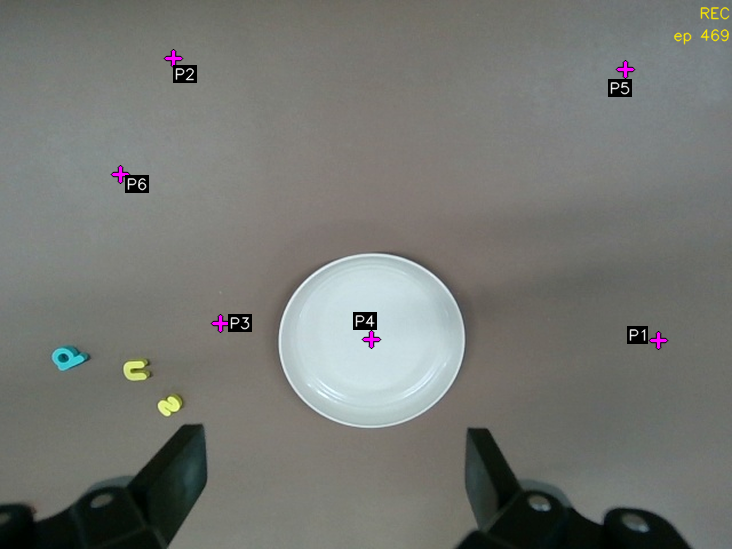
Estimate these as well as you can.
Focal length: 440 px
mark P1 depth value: 50.2 centimetres
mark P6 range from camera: 44.5 centimetres
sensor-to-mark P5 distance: 43.4 centimetres
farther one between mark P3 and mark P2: Mark P3
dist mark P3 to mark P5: 49.2 centimetres
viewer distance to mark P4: 48.9 centimetres
